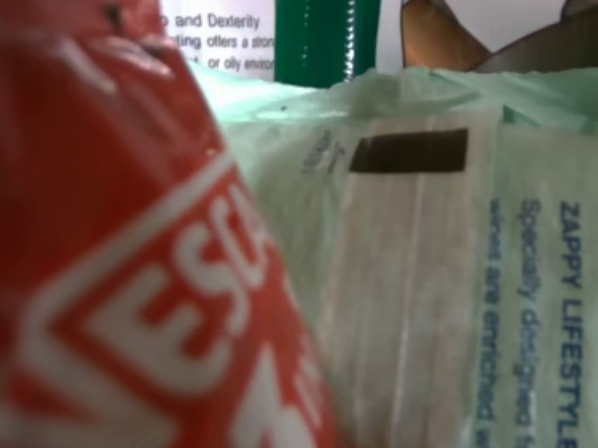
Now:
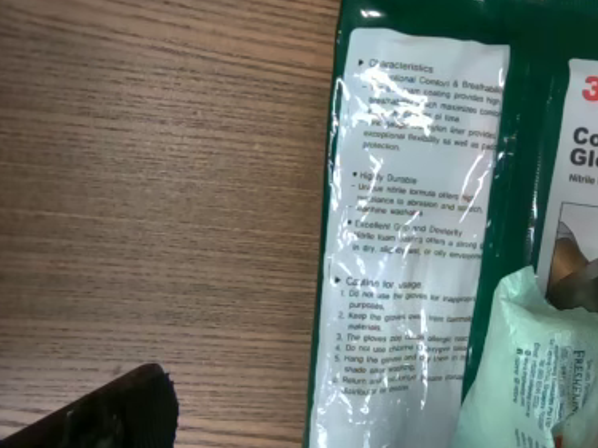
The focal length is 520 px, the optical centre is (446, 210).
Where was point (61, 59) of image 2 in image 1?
out of view
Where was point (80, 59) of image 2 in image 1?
out of view
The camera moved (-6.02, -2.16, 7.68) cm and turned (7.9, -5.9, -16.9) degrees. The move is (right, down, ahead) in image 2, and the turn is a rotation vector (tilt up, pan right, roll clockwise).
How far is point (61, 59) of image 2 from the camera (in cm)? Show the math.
Match in image 1: out of view, so can't triangulate
Estimated depth ≈ 16.1 cm
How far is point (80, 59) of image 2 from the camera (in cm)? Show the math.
Match in image 1: out of view, so can't triangulate
Estimated depth ≈ 16.2 cm
